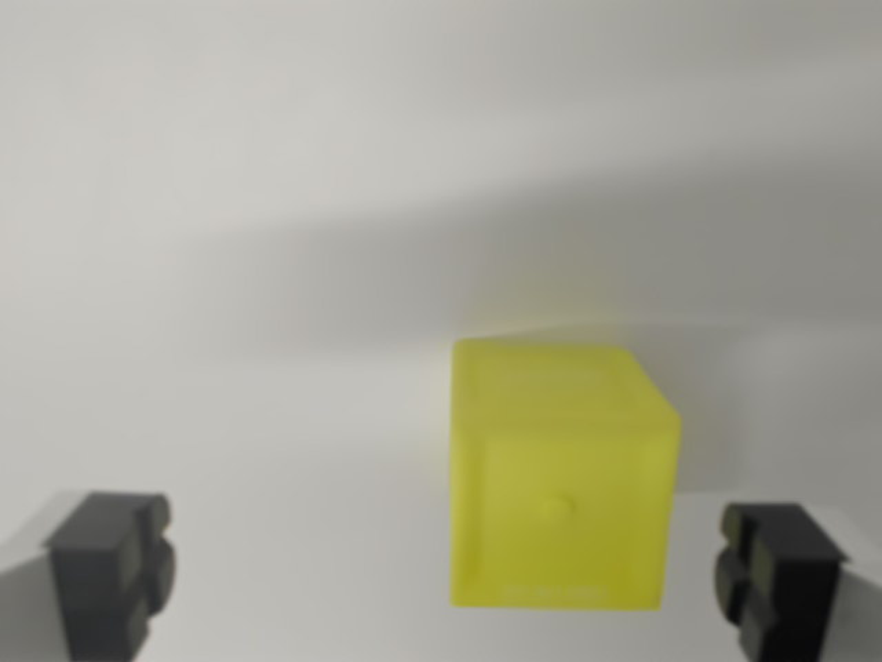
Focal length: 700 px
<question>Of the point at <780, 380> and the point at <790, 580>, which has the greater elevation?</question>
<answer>the point at <790, 580></answer>
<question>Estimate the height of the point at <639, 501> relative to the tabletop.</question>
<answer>5 cm</answer>
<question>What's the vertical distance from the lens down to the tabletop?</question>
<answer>20 cm</answer>
